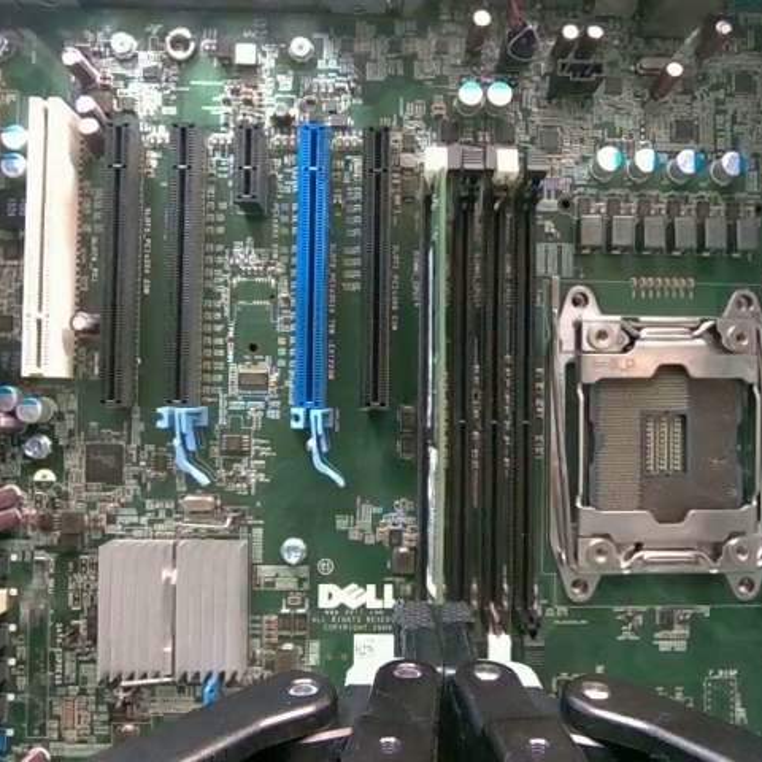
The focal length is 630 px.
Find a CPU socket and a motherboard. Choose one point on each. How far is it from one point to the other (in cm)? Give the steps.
CPU socket: at (667, 453), depth ≈ 20.5 cm
Motherboard: at (488, 308), depth ≈ 20.4 cm
Offset in the image plane ≈ 7.6 cm
Depth offset = 20.5 - 20.4 = 0.1 cm
Distance = √(offset in the image plane² + depth offset²) = √(7.6² + 0.1²) = 7.6 cm
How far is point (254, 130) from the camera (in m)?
0.194
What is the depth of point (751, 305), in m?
0.209
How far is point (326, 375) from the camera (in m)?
0.204
